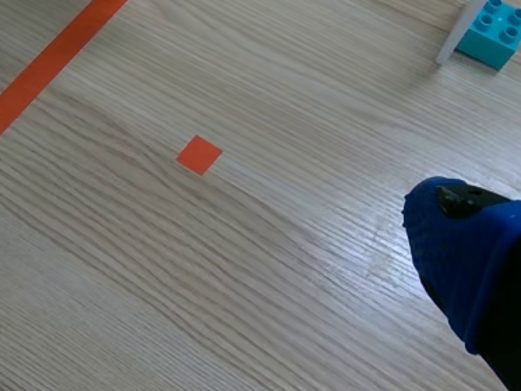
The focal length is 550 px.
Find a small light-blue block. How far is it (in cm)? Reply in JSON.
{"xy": [493, 38], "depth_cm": 32.4}
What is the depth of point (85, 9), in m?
0.365
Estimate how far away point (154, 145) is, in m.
0.322
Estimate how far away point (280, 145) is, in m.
0.322
